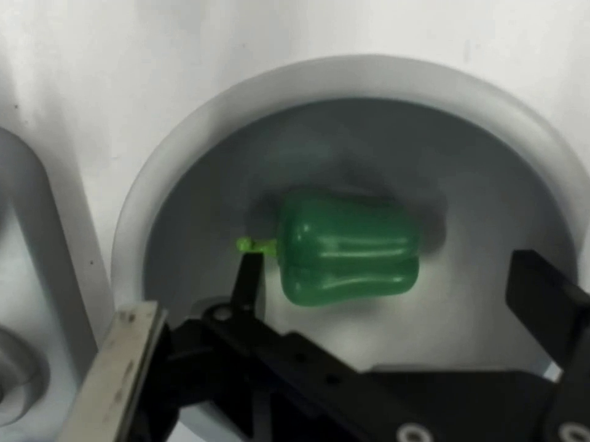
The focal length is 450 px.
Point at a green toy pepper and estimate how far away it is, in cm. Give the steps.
Location: (349, 248)
Endpoints: (238, 249), (417, 249)
Size in the image = 417 − 238 = 179 px
Physical size ≈ 5.9 cm
Distance = focal length × physical size / size in the image = 450 × 5.9 / 179 = 14.8 cm
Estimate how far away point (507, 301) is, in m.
0.162
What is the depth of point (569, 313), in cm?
12.7
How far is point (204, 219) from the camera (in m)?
0.146
